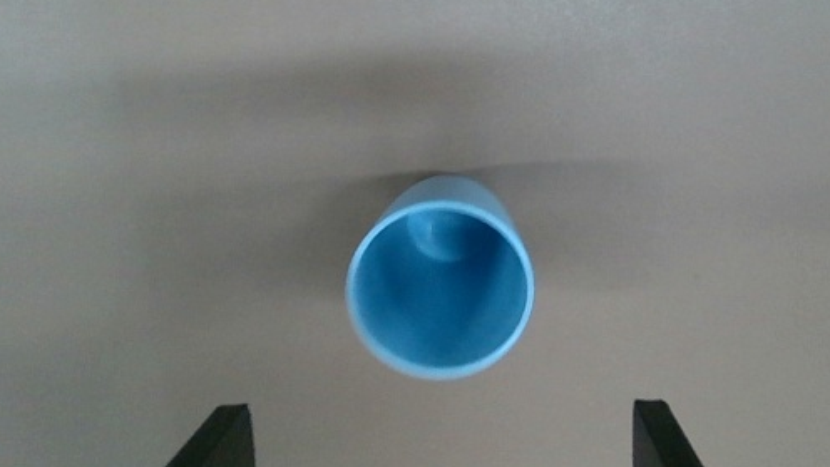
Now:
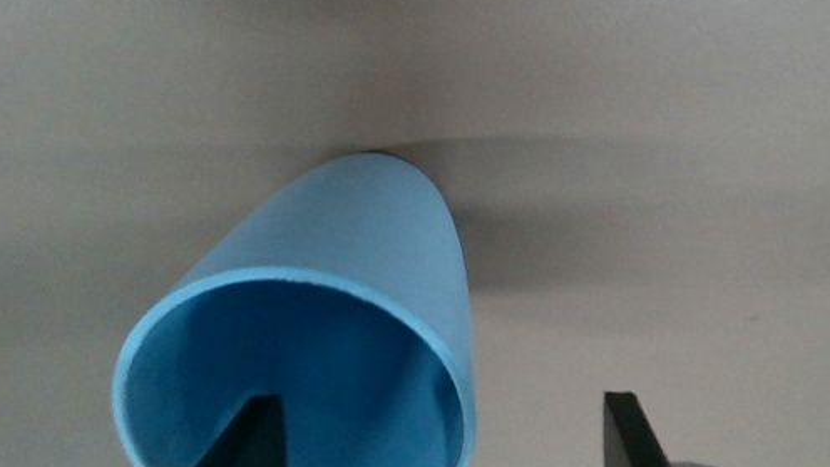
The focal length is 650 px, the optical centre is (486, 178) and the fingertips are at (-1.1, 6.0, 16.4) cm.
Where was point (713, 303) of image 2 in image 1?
[669, 267]
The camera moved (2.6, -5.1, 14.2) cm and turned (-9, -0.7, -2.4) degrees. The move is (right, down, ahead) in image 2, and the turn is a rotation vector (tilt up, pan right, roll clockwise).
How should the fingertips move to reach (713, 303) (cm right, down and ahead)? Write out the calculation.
Match in image 1: (669, 267)
Lens distortion: small
Without the rotation = (669, 267) rotated by (9, 0.7, 2.4) degrees = (674, 172)
Disparity in y = 172 - 303 = -131 px
Pixels from centre = 172 - 178 = -6 px
Depth = (focal length · move down - pixels from centre · move ahead) / disparity = (650 · (-5.1) - (-6) · 14.2) / (-131) = (-3315 - (-85.2)) / (-131) = -3229.8 / (-131) = 24.7 cm
Right of the camera = (x - centre x) · depth / focal length = (713 - 486) · 24.7 / 650 = 8.6 cm
Down from the camera = (y - centre y) · depth / focal length = (303 - 178) · 24.7 / 650 = 4.8 cm
From the fingertips = (right, down, depth) - fingertips = (8.6, 4.8, 24.7) - (-1.1, 6.0, 16.4) = (9.7, -1.2, 8.3) cm
Between the fingers? no
